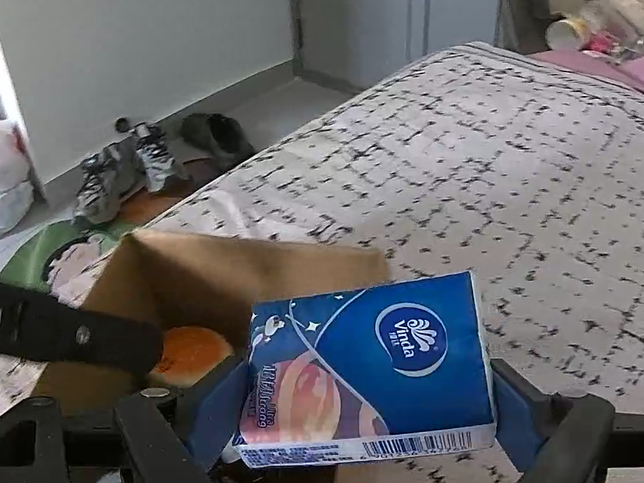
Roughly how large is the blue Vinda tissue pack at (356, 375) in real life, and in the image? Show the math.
Real size ≈ 6.0 cm
Endpoints: (249, 389), (488, 358)
Apparent size = sqrt((488 - 249)^2 + (389 - 358)^2) = 241 px
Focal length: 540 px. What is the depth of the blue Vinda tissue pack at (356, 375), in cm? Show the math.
Distance from the camera = focal length * real size / apparent size = 540 * 6.0 / 241 = 13.4 cm
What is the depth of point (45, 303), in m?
0.127
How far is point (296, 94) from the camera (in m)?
1.657
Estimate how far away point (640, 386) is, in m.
0.295
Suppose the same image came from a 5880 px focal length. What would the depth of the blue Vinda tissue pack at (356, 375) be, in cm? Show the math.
Distance from the camera = focal length * real size / apparent size = 5880 * 6.0 / 241 = 146.4 cm
